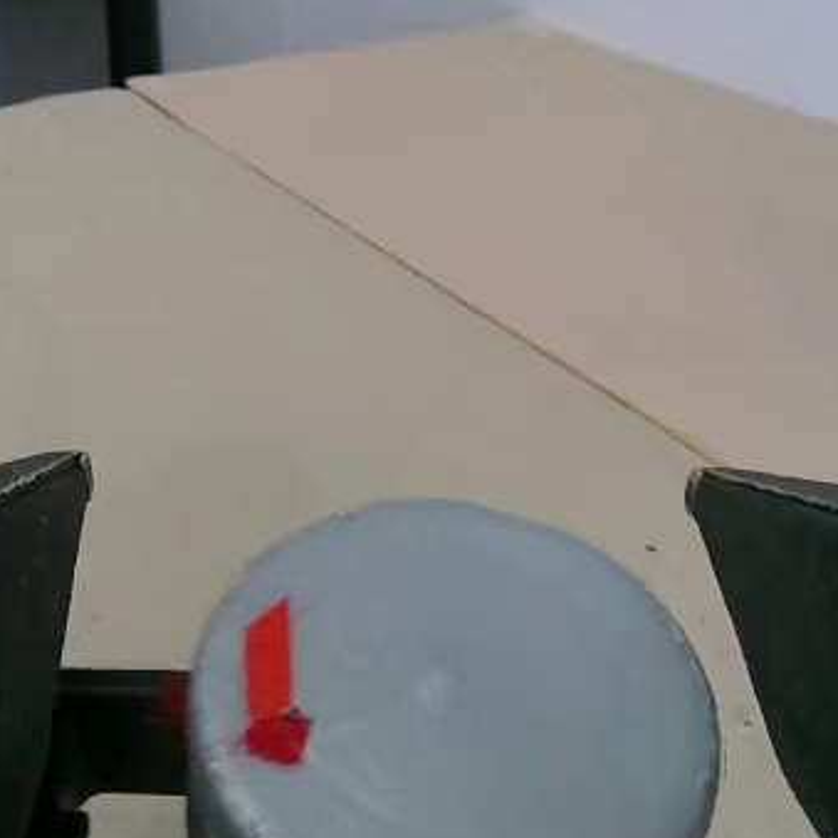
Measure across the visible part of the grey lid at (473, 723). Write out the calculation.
Actual size ≈ 4.5 cm
Opposite edges: (193, 690), (719, 752)
Size in pixels = √((719 - 193)² + (752 - 690)²) = 530 px
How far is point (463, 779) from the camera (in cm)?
7.1
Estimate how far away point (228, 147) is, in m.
0.587
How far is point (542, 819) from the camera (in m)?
0.069
